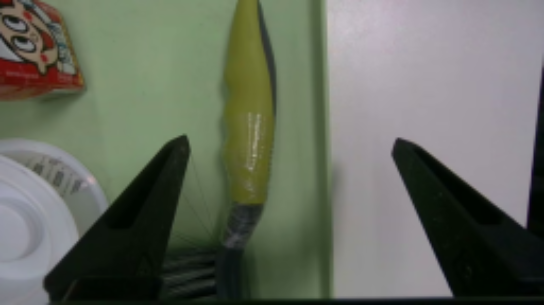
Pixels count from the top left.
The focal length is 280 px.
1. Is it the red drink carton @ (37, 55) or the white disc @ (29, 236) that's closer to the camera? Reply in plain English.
Between the white disc @ (29, 236) and the red drink carton @ (37, 55), the nearer to the camera turns out to be the red drink carton.
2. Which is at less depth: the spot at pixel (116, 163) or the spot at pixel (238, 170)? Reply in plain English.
In the comparison between the spot at pixel (116, 163) and the spot at pixel (238, 170), the closer to the camera is the spot at pixel (238, 170).
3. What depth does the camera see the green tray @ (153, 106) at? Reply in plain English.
Measured from the camera, the green tray @ (153, 106) is 16.9 centimetres away.
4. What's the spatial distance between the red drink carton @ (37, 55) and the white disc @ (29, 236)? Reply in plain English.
Between the red drink carton @ (37, 55) and the white disc @ (29, 236), the distance is 10.4 centimetres.
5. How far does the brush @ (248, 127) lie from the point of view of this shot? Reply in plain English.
The camera is separated from the brush @ (248, 127) by 14.3 centimetres.
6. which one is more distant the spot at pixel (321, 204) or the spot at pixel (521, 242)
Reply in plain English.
Between the spot at pixel (321, 204) and the spot at pixel (521, 242), the one lying at greater depth is the spot at pixel (321, 204).
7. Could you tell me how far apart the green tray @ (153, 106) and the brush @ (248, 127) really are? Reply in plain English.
Measured in 3D, the distance from the green tray @ (153, 106) to the brush @ (248, 127) is 6.8 centimetres.
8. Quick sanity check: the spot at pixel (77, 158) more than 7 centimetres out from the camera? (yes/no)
Yes.
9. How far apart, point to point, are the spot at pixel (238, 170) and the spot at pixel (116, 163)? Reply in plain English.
Measured point to point, the spot at pixel (238, 170) and the spot at pixel (116, 163) are 8.7 centimetres apart.
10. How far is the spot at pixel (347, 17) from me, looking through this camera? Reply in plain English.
The range from the camera to the spot at pixel (347, 17) is 16.4 centimetres.
